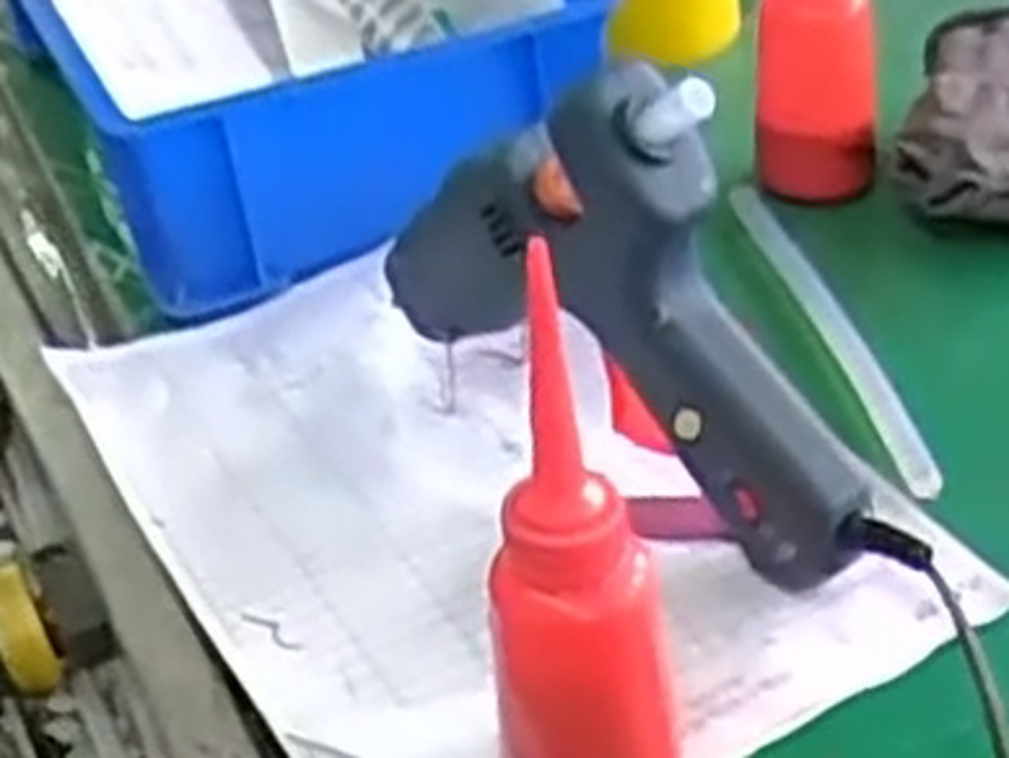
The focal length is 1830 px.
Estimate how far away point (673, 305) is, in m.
0.541
